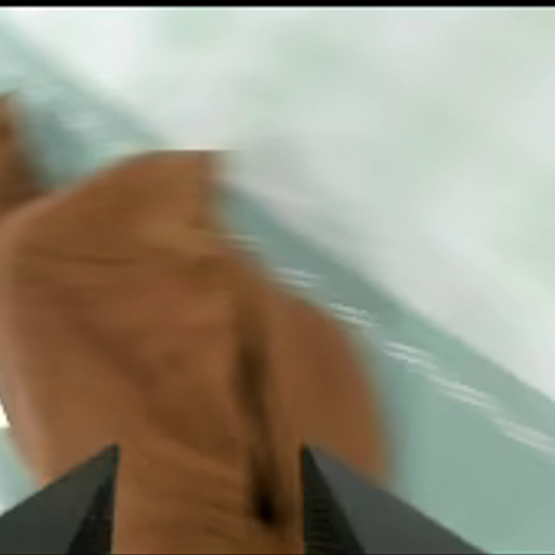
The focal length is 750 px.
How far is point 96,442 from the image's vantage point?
1.158 feet

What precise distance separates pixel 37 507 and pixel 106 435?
217 mm

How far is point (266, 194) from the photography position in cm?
37.9

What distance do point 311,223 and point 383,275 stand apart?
4.4cm

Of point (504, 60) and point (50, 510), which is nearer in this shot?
point (50, 510)

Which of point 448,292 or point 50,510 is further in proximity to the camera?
point 448,292

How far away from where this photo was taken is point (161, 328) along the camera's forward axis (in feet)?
1.185

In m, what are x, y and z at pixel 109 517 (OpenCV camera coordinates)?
(-0.040, 0.057, 0.173)

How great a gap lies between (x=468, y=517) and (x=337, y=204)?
6.15 inches

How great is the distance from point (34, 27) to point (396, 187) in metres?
0.245

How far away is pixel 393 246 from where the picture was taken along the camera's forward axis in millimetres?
352

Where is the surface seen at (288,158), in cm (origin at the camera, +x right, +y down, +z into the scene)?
(0.5, -5.8, 37.2)

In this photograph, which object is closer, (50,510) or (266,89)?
(50,510)

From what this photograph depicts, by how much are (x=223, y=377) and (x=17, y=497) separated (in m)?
0.193

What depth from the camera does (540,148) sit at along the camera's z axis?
323 millimetres

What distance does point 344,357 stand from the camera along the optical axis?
36.0cm

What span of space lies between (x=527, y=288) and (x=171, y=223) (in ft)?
0.547

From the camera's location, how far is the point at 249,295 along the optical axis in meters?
0.366

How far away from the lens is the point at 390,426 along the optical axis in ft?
1.168

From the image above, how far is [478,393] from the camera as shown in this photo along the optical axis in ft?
1.114

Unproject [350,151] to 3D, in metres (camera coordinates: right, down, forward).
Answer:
(0.034, -0.059, 0.359)
